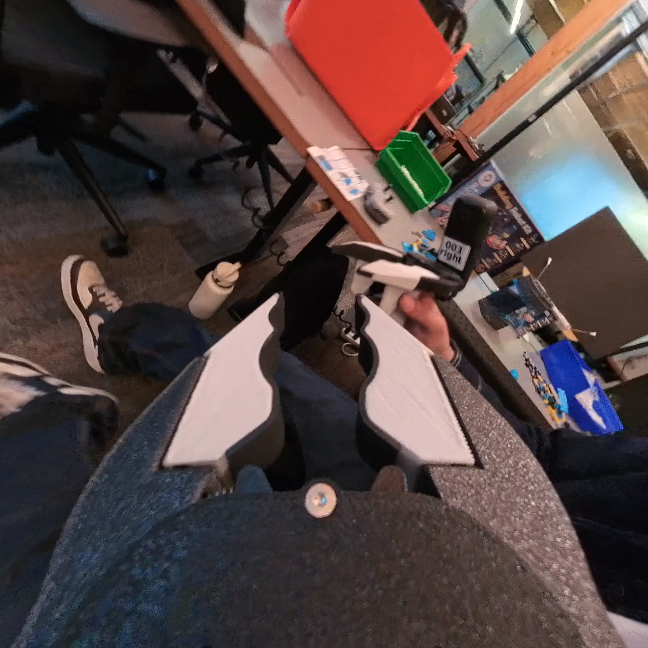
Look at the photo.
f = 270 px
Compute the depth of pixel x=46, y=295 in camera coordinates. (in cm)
72.9
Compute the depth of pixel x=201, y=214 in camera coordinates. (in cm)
120.2
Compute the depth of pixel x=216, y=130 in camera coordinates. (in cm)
156.7
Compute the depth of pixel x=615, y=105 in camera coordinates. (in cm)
303.0
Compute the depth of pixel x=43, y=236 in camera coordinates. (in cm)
78.4
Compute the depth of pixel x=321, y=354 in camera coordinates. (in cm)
129.5
